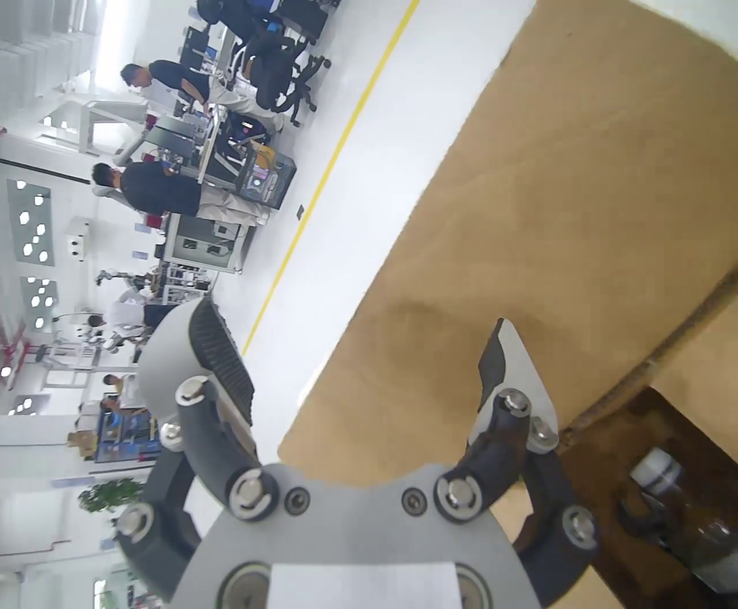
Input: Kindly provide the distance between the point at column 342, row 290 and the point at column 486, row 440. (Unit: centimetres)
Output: 167.1 cm
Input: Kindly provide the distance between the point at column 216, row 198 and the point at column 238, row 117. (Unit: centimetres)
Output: 98.9 cm
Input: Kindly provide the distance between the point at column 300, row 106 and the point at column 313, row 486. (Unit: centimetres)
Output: 345.2 cm
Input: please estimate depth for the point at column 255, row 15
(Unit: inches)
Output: 83.1 in
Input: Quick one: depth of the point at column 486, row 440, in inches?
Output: 2.9 in
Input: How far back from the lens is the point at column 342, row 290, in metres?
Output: 1.734 m
